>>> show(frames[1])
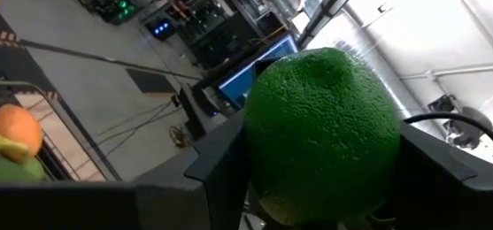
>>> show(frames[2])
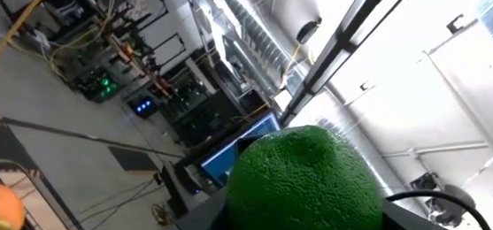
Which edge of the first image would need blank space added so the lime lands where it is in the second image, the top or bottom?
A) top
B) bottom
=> A)
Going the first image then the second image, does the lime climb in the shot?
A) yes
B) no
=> B)
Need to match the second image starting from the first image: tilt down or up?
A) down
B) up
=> B)
